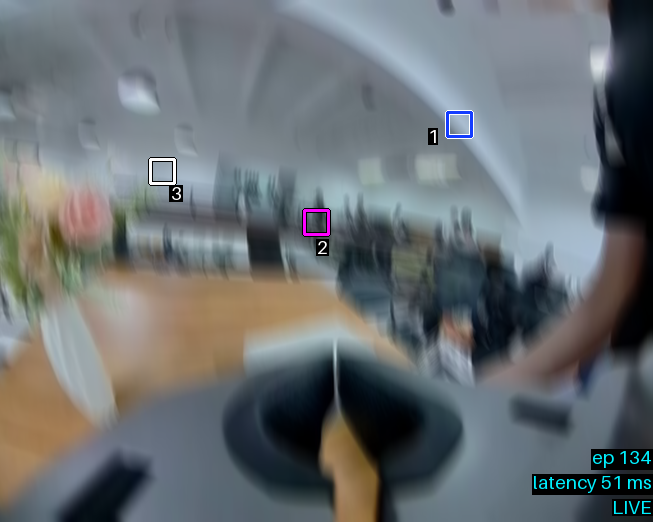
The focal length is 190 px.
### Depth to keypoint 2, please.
5.50 m

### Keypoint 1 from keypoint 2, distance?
4.39 m

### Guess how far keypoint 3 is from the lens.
4.63 m

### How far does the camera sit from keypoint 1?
1.42 m

